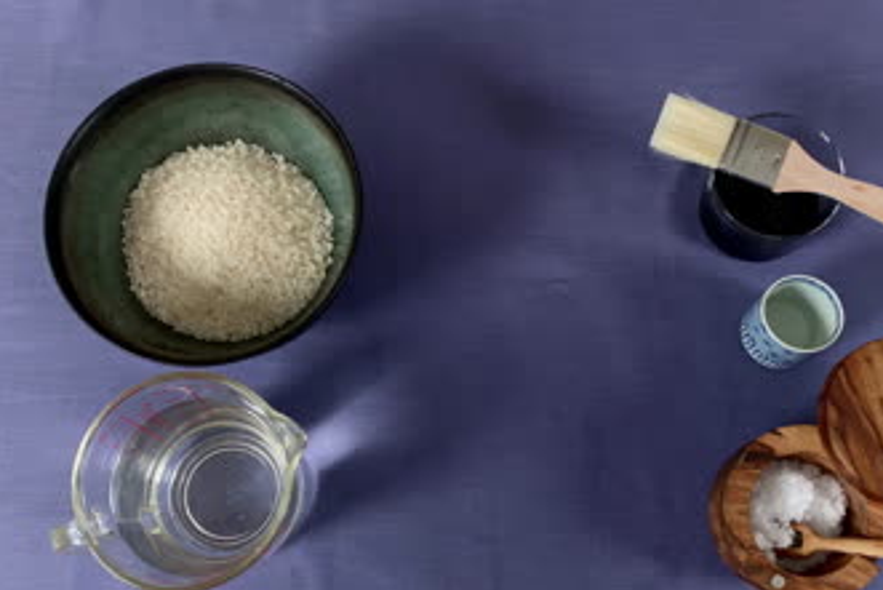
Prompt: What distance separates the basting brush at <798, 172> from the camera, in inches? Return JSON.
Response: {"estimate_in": 23.5}

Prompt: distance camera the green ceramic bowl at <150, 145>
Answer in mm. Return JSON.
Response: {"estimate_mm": 616}

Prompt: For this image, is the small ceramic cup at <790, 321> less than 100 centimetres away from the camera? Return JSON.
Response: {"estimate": true}

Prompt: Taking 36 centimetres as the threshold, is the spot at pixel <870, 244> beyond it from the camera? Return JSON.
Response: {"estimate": true}

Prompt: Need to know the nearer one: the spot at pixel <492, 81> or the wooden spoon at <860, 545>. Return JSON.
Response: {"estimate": "wooden spoon at <860, 545>"}

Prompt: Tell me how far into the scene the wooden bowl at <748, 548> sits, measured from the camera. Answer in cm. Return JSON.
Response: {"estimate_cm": 58.7}

